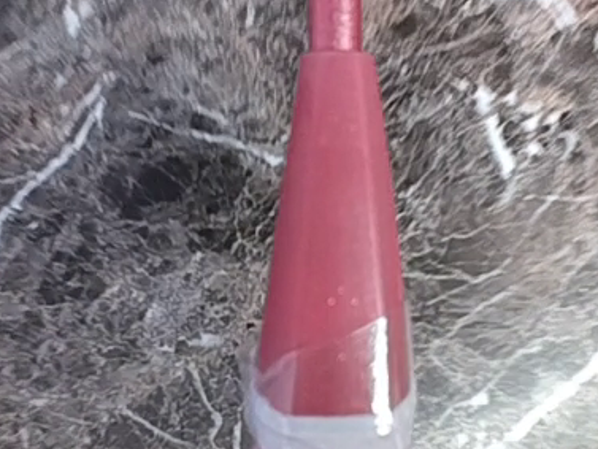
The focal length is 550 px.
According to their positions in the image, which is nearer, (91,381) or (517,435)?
(517,435)

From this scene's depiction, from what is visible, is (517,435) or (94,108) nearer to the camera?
(517,435)

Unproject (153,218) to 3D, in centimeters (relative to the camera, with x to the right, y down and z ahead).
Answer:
(-6.5, -0.3, 23.7)

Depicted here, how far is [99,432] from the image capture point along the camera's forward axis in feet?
0.811

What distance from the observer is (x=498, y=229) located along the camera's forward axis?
0.215 m

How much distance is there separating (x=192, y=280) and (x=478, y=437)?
0.144 meters

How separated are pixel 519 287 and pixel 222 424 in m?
0.144

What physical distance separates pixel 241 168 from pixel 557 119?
13.6 centimetres

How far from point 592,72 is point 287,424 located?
209 mm

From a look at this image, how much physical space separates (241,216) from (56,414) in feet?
0.475

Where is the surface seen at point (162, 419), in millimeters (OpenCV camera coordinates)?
(-65, 92, 241)

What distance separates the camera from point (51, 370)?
0.250m

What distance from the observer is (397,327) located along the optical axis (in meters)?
0.067

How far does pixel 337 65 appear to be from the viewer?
0.214 ft

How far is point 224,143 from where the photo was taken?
0.757ft

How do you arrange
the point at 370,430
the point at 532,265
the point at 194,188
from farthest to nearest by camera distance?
the point at 194,188, the point at 532,265, the point at 370,430

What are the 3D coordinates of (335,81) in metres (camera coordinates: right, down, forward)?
(0.004, -0.017, 0.065)

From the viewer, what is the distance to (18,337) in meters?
0.252

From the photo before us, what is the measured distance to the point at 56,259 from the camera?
0.246 meters

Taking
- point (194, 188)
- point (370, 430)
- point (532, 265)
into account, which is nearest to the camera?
point (370, 430)

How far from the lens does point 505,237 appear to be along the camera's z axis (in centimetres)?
21.4

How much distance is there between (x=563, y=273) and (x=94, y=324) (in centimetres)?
21.3

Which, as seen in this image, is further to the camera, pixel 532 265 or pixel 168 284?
pixel 168 284
